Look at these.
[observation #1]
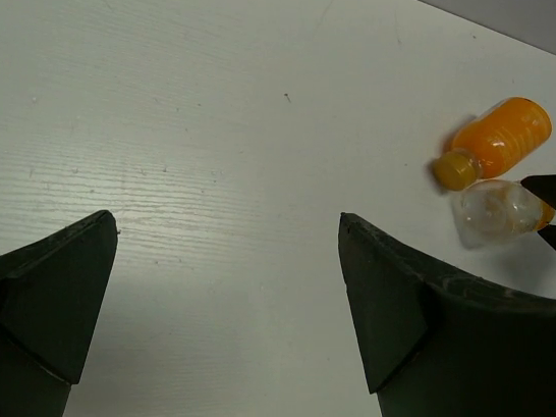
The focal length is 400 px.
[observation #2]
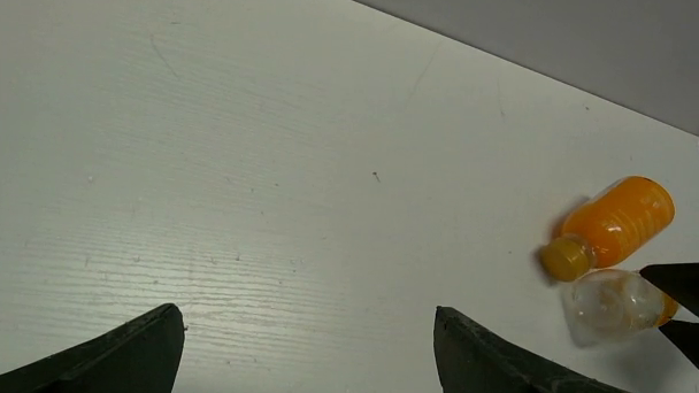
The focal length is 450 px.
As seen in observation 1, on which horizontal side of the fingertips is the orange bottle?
right
